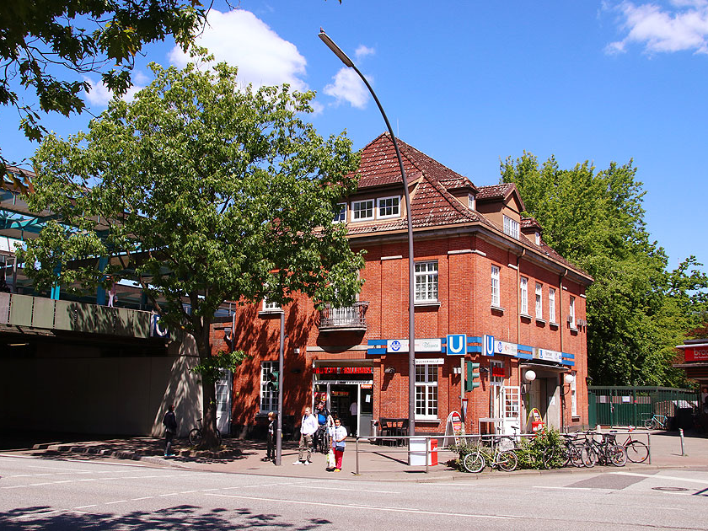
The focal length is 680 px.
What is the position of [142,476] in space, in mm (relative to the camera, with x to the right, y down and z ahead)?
(-5178, 5157, 16707)

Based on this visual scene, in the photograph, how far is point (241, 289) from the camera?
19934 mm

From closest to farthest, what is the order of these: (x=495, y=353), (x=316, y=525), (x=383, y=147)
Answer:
(x=316, y=525), (x=495, y=353), (x=383, y=147)

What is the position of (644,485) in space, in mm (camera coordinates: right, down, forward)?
(6528, 4955, 15335)

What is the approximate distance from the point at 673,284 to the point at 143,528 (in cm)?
4610

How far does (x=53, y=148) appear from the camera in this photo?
21019 mm

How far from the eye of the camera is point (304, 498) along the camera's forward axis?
12.5 meters

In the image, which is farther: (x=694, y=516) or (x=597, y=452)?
(x=597, y=452)

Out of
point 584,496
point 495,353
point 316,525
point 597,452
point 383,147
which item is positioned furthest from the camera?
point 383,147

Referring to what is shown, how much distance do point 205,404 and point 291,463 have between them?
4.02m

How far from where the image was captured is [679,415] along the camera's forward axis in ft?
114

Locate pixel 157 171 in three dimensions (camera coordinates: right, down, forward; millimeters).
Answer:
(-5762, -2752, 20021)

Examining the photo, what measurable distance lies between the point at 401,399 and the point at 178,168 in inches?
452

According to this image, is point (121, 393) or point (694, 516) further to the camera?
point (121, 393)

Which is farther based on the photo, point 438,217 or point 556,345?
point 556,345

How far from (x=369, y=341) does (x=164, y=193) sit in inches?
385

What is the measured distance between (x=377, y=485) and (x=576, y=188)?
3181cm

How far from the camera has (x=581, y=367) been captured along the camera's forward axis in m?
34.2

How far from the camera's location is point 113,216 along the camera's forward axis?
70.7 feet

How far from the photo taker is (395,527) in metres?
9.33

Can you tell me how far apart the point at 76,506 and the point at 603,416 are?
107 ft

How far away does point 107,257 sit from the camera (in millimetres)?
21232

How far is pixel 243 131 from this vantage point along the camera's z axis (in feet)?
68.8
